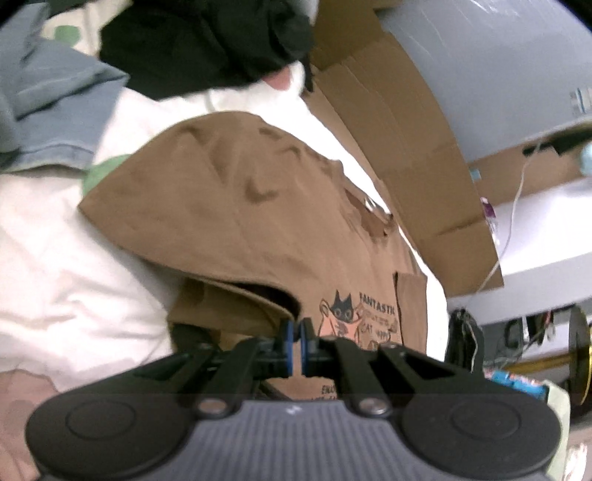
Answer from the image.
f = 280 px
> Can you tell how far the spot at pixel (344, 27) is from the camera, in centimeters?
about 43.0 cm
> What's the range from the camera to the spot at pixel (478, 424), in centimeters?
about 4.4 cm
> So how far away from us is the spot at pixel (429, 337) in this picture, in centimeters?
about 53.9 cm
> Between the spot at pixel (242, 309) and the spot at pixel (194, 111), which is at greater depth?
the spot at pixel (194, 111)
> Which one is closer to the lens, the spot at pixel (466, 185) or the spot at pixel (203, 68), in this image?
the spot at pixel (203, 68)
